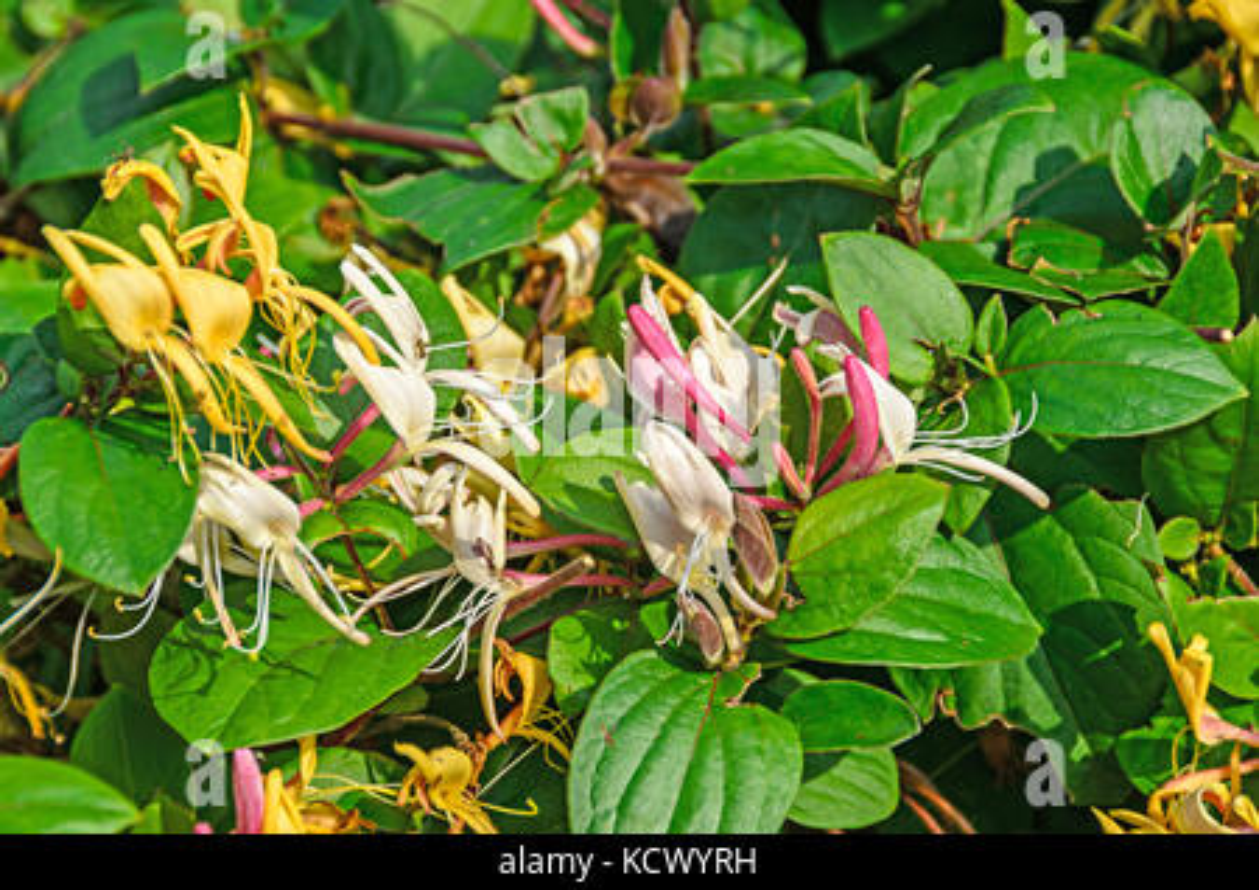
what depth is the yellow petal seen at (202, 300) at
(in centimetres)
27 centimetres

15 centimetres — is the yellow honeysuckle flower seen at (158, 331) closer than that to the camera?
no

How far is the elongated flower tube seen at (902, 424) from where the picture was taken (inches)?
12 inches

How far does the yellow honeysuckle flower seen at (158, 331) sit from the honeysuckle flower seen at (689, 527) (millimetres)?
80 millimetres

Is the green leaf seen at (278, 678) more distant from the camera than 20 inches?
no

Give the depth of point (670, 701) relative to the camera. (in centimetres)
30 centimetres

